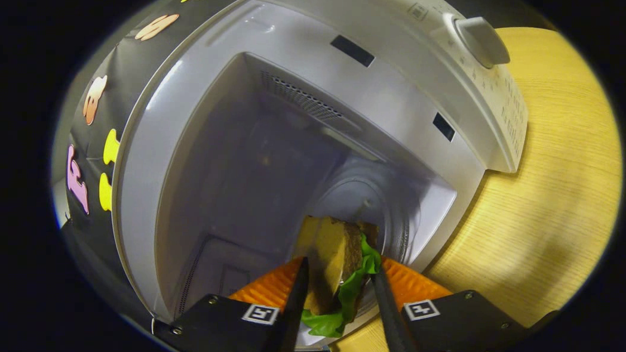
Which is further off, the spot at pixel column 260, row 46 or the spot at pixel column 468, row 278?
The spot at pixel column 468, row 278
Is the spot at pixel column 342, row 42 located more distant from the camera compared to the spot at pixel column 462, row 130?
No
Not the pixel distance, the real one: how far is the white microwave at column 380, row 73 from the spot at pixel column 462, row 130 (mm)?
Approx. 69 mm
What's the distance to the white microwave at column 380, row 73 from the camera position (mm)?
Approx. 83 mm
